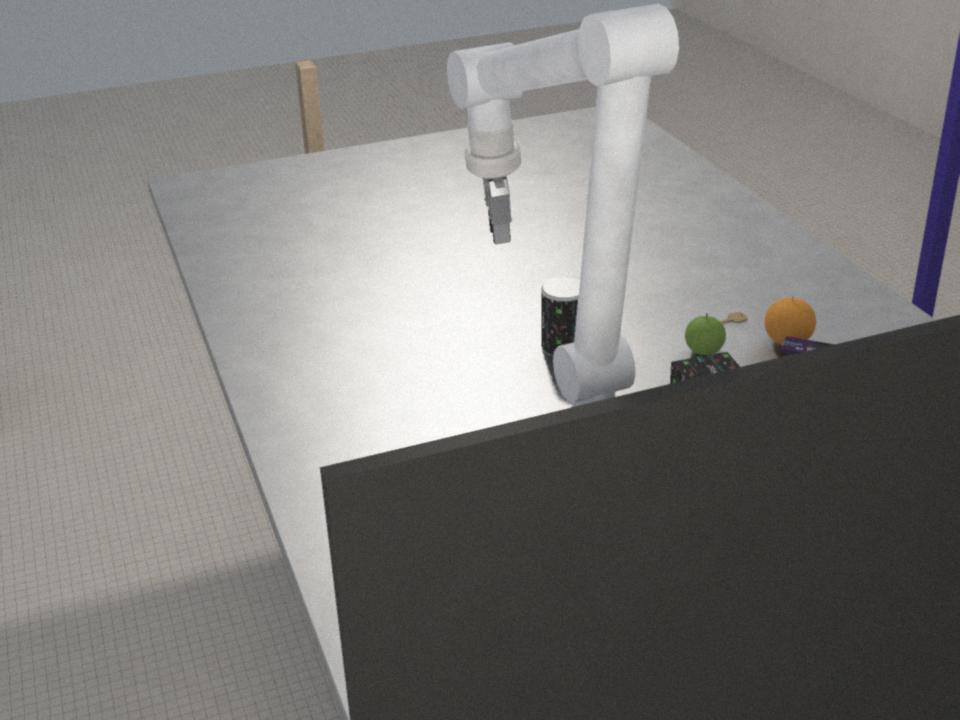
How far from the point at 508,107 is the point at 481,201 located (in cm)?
77.8

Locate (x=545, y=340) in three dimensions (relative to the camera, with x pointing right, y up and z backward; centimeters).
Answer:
(10.4, 3.1, -194.3)

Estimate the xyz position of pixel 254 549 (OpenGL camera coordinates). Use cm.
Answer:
(-53.1, -44.6, -289.1)

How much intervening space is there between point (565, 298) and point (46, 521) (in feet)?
5.590

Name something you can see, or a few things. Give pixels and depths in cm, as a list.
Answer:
- can (558, 312): 190.0 cm

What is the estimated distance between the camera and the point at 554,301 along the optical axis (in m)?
1.893

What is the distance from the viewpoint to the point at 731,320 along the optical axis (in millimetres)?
2030

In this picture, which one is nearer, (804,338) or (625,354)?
(625,354)

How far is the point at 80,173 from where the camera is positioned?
4886 mm

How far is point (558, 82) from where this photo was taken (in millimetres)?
1474

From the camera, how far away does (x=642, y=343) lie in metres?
1.978

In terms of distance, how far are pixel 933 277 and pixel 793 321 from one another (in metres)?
1.737

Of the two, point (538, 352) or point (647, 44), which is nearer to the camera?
point (647, 44)

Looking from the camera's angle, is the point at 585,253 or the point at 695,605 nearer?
the point at 695,605

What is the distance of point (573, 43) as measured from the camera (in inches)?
54.85

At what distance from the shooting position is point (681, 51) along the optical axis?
5.989 meters

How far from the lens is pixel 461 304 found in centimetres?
210.6

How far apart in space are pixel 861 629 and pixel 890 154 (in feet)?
12.347
